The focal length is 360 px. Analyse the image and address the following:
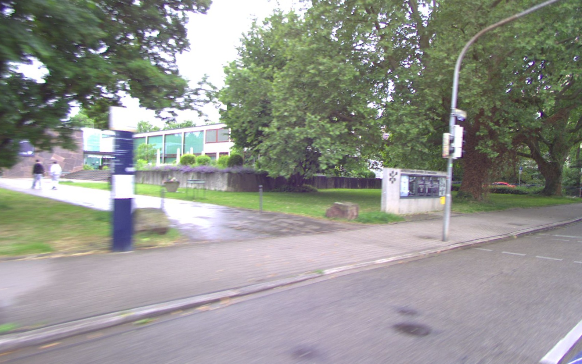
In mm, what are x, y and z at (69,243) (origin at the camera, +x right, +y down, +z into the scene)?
(-4091, 1097, 6629)

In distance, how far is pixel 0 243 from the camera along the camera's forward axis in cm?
611

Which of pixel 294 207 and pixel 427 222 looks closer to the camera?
pixel 427 222

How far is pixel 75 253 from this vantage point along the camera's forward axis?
6.15 m

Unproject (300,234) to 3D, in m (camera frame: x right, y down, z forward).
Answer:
(0.24, 1.33, 9.65)

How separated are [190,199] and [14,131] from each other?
9.13 m

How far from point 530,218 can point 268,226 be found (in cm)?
1241

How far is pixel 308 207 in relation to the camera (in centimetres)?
1643

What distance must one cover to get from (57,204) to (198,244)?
7.86m

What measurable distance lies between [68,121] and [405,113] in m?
13.6

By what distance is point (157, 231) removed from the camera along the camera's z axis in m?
7.87

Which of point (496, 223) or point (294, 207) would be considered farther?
point (294, 207)

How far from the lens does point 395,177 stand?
568 inches

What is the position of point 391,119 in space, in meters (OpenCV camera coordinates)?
(5.57, -3.33, 20.54)

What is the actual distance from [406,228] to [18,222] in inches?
410

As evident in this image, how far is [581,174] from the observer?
47.6 meters

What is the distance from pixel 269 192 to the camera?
26397 mm

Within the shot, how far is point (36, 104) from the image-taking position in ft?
34.2

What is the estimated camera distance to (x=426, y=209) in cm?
1619

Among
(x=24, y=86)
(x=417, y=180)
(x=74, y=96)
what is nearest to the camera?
(x=24, y=86)

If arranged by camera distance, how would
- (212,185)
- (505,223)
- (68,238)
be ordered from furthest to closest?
1. (212,185)
2. (505,223)
3. (68,238)

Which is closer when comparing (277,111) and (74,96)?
(74,96)

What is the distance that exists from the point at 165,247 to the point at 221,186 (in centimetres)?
2082
